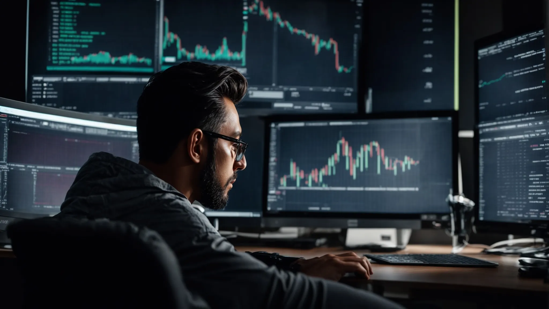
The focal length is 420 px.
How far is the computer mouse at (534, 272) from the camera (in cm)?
103.7
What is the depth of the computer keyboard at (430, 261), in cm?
122.9
